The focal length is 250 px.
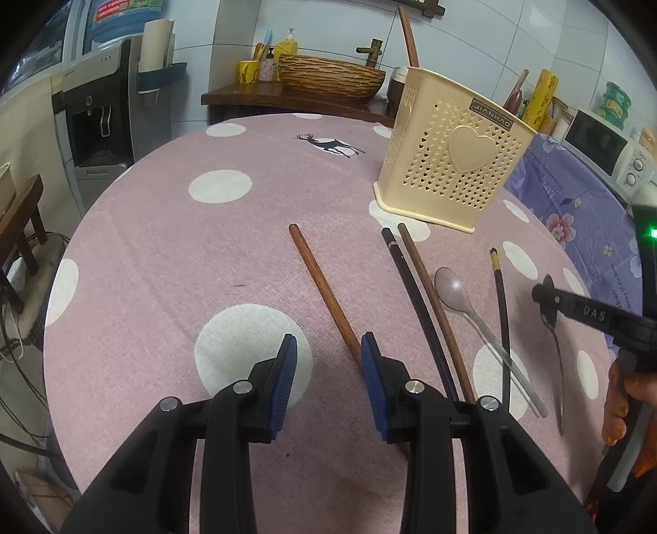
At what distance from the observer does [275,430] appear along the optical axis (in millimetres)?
65

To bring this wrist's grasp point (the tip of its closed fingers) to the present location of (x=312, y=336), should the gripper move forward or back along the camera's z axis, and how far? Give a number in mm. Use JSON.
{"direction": "forward", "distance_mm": 21}

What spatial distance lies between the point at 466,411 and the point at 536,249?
40.3 cm

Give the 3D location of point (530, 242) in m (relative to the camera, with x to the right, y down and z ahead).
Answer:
(0.341, -0.055, 0.323)

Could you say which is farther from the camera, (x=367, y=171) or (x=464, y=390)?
(x=367, y=171)

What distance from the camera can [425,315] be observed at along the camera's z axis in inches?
6.87

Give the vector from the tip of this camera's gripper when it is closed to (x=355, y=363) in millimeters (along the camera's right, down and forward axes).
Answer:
(16, 18, 15)

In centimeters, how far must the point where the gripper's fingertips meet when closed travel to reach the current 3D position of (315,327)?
2.7

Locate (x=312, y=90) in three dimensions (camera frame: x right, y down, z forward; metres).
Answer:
(-0.052, -0.588, 0.643)

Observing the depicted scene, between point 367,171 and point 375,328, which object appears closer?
point 375,328

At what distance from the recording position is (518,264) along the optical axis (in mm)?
264

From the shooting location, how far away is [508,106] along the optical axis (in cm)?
18.8

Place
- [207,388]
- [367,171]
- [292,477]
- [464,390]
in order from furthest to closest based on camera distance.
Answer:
[367,171] > [464,390] > [207,388] > [292,477]

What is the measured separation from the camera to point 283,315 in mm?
157

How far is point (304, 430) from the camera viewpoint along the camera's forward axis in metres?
0.11

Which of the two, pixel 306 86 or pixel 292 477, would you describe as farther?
pixel 306 86

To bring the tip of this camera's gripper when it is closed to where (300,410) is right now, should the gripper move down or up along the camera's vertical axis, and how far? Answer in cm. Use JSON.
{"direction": "down", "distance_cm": 3.7}

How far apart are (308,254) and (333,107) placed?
2.157 feet

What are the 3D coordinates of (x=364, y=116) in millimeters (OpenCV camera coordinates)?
(105, -482, 650)

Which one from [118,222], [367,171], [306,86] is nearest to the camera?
[118,222]

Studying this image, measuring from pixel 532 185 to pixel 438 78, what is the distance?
96.0 cm

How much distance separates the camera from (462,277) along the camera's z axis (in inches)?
8.62

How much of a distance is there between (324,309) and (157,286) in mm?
120

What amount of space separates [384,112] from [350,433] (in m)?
0.85

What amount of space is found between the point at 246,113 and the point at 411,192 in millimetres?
717

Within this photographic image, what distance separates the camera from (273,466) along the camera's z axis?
9.7cm

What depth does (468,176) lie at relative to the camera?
0.22 m
